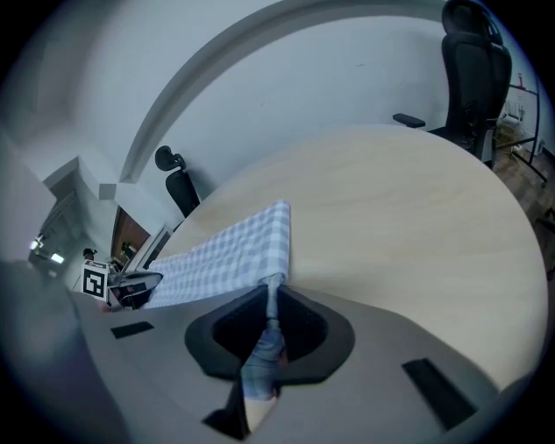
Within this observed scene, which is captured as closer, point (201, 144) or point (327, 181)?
point (327, 181)

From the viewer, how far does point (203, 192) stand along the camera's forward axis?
1.12 metres

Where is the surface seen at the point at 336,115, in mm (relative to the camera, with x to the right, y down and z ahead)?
(386, -691, 681)

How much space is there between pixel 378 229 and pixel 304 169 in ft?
0.67

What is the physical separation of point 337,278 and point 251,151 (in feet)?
3.24

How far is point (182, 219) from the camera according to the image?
1358mm

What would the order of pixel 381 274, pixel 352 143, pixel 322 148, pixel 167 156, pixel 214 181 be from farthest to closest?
pixel 214 181
pixel 167 156
pixel 322 148
pixel 352 143
pixel 381 274

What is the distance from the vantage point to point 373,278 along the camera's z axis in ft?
0.28

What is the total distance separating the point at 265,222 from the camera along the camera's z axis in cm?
18.8

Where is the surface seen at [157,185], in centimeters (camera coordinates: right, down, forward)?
(-124.6, -38.0, 106.0)

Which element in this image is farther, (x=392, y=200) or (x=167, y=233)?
(x=167, y=233)

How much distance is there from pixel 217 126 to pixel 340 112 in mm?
839

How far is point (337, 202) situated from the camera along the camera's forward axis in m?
0.16

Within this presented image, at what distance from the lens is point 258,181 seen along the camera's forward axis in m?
0.35

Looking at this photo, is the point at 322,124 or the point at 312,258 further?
the point at 322,124

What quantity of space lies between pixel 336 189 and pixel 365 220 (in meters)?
0.07

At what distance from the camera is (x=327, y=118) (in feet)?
2.31

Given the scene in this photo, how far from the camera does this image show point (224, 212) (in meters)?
0.32

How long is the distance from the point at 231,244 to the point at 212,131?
3.212 feet

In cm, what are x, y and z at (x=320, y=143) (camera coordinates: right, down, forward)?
(13.2, -24.0, 35.9)

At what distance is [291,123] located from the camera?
742mm

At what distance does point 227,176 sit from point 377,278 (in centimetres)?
113.4

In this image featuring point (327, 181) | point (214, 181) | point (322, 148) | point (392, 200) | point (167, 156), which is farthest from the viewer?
point (214, 181)
